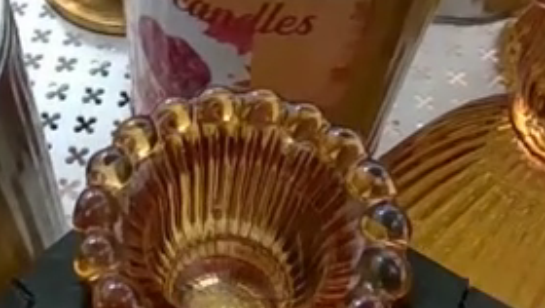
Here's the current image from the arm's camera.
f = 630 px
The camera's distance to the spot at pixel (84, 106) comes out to 7 inches.
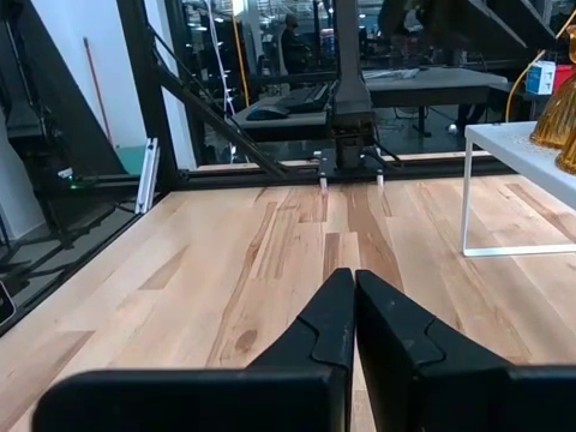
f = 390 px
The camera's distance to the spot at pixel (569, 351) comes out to 12 inches.
